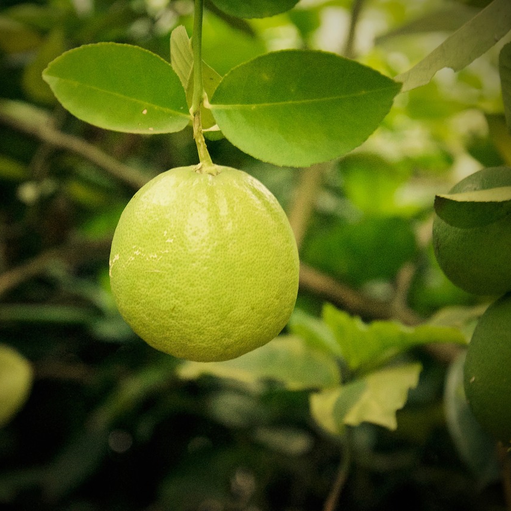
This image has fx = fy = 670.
The width across the green leaf located at (301,106) works out to 4 centimeters.
The unripe lemon located at (204,263) is roughly 6 centimeters across.
Measured point to point, the unripe lemon located at (204,263) and the green leaf located at (301,106) are 6 centimeters apart.
From where the picture was taken, the green leaf located at (301,106) is about 23 centimeters away.
Lengthwise, the green leaf located at (301,106) comes in at around 6 centimeters.
The estimated depth of the unripe lemon located at (204,263) from the camera is 23 centimeters.
